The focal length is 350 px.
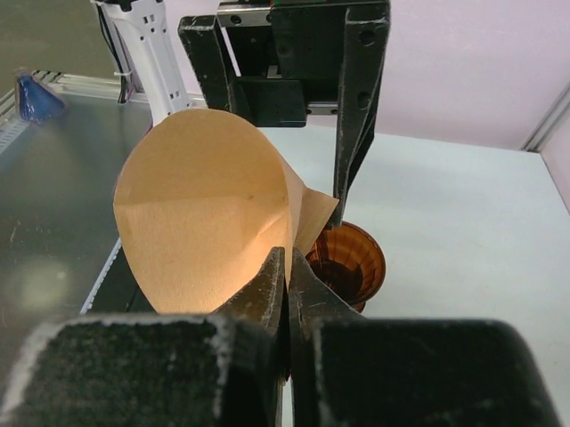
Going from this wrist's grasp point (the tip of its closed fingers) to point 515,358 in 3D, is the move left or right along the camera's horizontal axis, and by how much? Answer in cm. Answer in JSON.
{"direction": "right", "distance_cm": 2.2}

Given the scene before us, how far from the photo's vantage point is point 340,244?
406mm

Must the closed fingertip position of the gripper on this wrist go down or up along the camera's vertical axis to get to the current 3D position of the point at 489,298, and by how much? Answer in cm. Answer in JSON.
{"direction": "down", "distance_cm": 12.0}

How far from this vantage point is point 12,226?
0.616 meters

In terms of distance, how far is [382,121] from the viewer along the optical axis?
86.0cm

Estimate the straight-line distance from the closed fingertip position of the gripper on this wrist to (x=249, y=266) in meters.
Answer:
0.021

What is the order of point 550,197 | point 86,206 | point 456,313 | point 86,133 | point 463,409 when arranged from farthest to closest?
point 86,133 > point 550,197 > point 86,206 > point 456,313 > point 463,409

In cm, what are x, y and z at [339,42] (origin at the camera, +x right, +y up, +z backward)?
(2.8, 9.6, -19.2)

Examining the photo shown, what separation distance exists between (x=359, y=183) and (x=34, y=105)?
0.767 metres

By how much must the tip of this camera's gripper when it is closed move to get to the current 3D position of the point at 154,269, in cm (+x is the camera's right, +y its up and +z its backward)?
(-6.1, -0.8, -1.2)

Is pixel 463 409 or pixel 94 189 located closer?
pixel 463 409

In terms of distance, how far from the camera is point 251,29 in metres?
0.208

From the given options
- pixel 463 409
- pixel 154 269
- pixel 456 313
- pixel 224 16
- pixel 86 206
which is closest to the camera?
pixel 463 409

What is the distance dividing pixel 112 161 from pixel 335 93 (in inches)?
25.24

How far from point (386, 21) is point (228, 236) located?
12.7cm

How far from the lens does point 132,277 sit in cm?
56.2

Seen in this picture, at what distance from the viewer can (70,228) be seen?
2.031ft

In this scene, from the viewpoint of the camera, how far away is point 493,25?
66.0cm

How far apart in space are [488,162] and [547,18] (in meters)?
0.284

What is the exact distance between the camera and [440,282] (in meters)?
0.584

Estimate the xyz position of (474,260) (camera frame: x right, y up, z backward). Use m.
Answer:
(0.329, -0.079, -0.614)

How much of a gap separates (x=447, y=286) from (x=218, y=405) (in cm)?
62.1

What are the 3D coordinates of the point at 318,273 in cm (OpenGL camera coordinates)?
(3.6, -7.1, -42.6)

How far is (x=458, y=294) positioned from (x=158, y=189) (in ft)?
1.828

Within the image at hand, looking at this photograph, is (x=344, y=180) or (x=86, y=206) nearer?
(x=344, y=180)

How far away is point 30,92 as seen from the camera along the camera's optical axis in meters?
0.797

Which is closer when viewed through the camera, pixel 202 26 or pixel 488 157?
pixel 202 26
